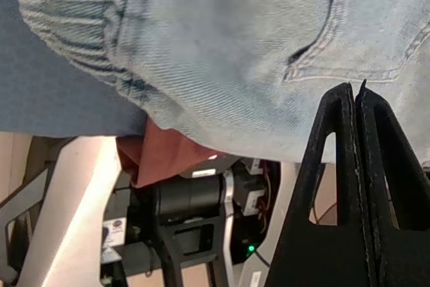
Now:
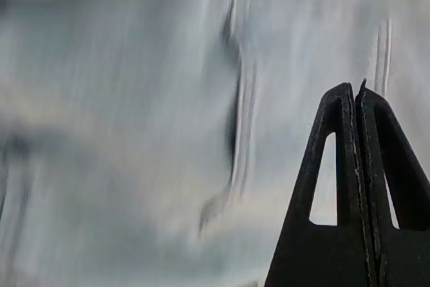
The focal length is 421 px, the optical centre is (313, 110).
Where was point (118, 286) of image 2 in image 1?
[213, 109]
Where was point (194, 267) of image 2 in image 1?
[275, 114]
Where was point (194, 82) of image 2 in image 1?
out of view
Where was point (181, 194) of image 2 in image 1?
[282, 27]
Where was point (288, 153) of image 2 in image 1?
[372, 19]
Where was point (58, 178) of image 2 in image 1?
out of view
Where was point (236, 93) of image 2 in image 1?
out of view
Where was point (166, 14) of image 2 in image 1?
out of view
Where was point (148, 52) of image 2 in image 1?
out of view
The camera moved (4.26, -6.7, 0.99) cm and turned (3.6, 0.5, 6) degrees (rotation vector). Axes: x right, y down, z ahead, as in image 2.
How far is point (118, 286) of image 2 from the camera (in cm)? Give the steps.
Match in image 1: (213, 109)
Lens distortion: small
With the camera's turn undone = (213, 109) rotated by (-3.6, -0.5, -6) degrees = (211, 146)
Shift in y = 146 - 286 = -140 px
Pixels from centre = 146 - 110 = 36 px
Depth = (focal length × move down - pixels from centre × move ahead) / shift = (421 × (-6.7) - 36 × 0.99) / (-140) = (-2820.7 - 35.64) / (-140) = -2856.34 / (-140) = 20.4 cm
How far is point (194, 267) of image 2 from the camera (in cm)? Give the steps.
Match in image 1: (275, 114)
Lens distortion: small
With the camera's turn undone = (275, 114) rotated by (-3.6, -0.5, -6) degrees = (273, 145)
Shift in y = 145 - 267 = -122 px
Pixels from centre = 145 - 110 = 35 px
Depth = (focal length × move down - pixels from centre × move ahead) / shift = (421 × (-6.7) - 35 × 0.99) / (-122) = (-2820.7 - 34.65) / (-122) = -2855.35 / (-122) = 23.4 cm
